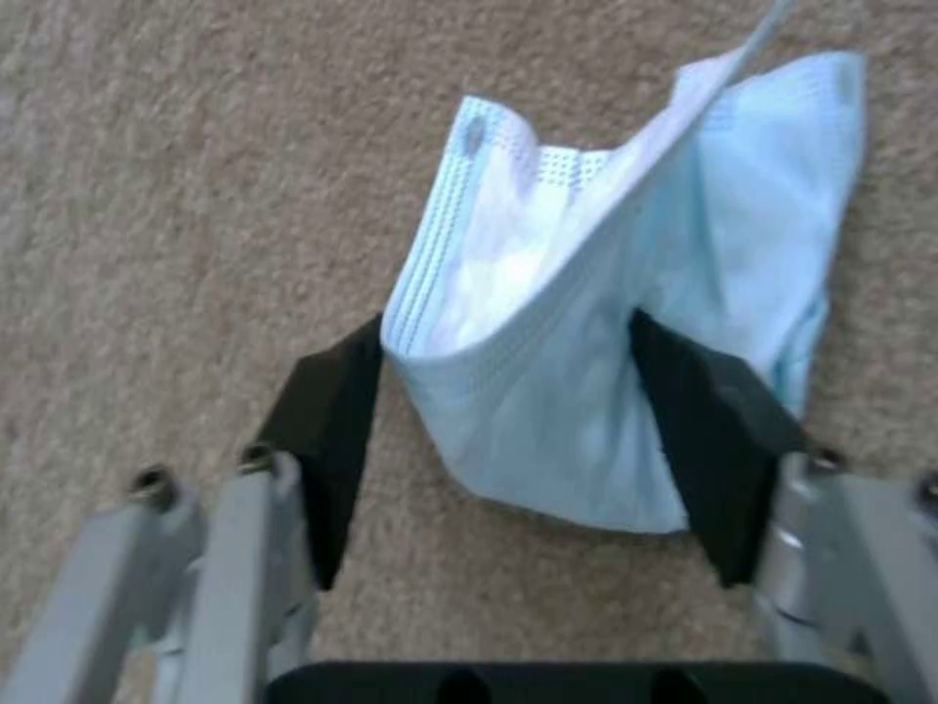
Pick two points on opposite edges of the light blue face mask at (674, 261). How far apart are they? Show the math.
True size ~ 10.0 cm
Edge pixels: (429, 198), (825, 300)
Size in the image = sqrt((825 - 429)**2 + (300 - 198)**2) = 409 px
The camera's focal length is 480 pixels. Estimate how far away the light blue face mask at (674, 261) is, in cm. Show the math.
Distance from the camera = focal length * true size / size in the image = 480 * 10.0 / 409 = 11.7 cm
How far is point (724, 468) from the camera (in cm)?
8.5
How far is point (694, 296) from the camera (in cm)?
11.8
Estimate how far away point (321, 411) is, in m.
0.09
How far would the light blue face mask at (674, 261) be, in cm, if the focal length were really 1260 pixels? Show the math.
Distance from the camera = focal length * true size / size in the image = 1260 * 10.0 / 409 = 30.8 cm
